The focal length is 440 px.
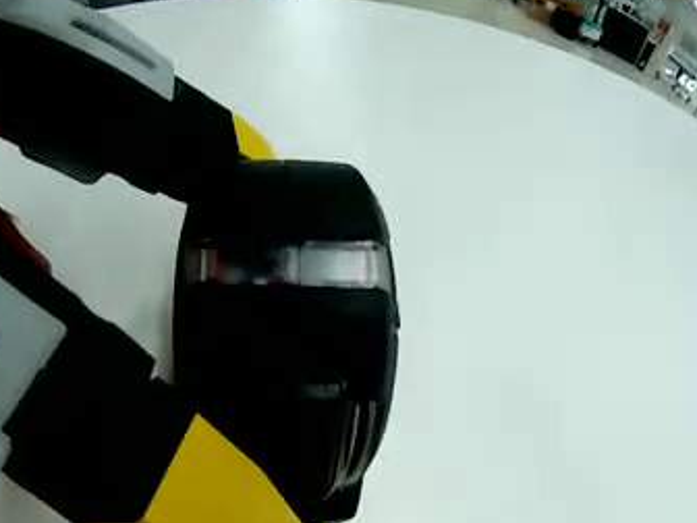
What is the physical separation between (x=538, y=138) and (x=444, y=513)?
0.904 ft

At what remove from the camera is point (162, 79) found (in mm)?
103

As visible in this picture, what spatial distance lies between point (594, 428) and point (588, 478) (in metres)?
0.023

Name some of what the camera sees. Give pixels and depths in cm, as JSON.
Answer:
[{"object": "case", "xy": [289, 337], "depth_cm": 7.3}]

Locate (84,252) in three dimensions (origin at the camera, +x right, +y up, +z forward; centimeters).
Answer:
(-11.6, 0.8, 17.1)

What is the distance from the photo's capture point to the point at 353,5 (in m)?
0.445

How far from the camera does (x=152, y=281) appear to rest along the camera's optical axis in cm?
16.7

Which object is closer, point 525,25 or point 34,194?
point 34,194

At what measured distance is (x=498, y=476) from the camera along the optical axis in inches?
5.48

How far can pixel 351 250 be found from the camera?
0.080 m

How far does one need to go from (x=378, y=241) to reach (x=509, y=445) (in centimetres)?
11.1

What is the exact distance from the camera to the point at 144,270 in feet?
0.555

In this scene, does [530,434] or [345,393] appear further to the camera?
[530,434]

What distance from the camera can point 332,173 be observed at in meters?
0.093

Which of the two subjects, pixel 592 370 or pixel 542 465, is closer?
pixel 542 465

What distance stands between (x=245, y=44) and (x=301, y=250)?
32.0 cm

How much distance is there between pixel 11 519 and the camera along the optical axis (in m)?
0.095

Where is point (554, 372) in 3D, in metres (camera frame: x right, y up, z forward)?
(0.091, -0.043, 0.173)
